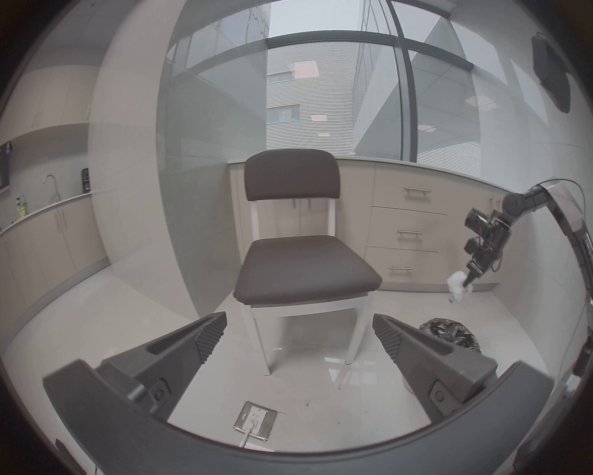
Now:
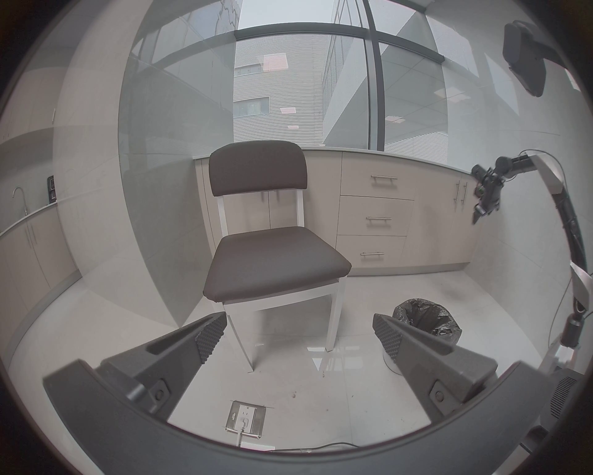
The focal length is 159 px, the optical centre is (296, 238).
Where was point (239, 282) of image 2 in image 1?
[269, 288]
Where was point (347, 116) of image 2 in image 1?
[379, 125]
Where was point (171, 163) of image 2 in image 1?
[207, 166]
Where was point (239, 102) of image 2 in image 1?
[271, 109]
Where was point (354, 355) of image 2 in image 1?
[373, 371]
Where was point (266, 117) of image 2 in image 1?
[298, 125]
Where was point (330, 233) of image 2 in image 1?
[360, 244]
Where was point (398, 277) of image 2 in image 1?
[425, 294]
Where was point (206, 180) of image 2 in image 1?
[240, 184]
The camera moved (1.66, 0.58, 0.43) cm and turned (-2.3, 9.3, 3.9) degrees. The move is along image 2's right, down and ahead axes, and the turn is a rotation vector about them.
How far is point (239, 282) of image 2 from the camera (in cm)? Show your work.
In image 1: (269, 288)
Lens distortion: small
Corrected for the turn = (269, 288) rotated by (2.3, -9.3, -3.9) degrees = (245, 286)
Disparity in x = 245 - 239 = 6 px, too small to triangulate
Depth by eye ≈ 32.8 cm
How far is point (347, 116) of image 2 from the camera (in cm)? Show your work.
In image 1: (379, 125)
Lens distortion: too large to triangulate
Depth by eye ≈ 105.7 cm
